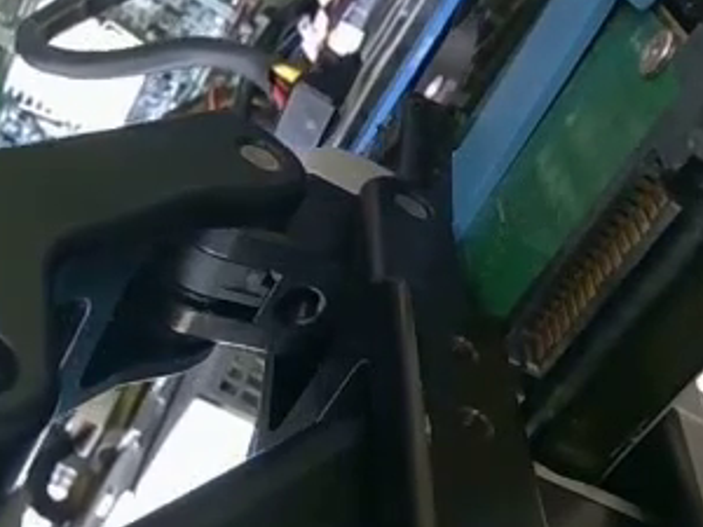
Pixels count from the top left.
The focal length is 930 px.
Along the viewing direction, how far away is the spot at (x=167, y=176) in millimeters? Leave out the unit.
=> 100
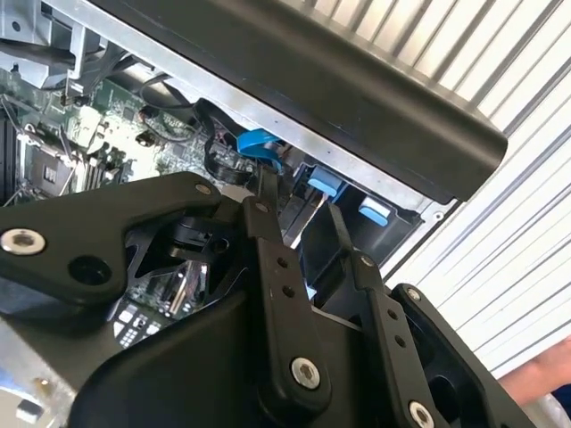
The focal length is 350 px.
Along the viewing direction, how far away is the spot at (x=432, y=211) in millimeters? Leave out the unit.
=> 169
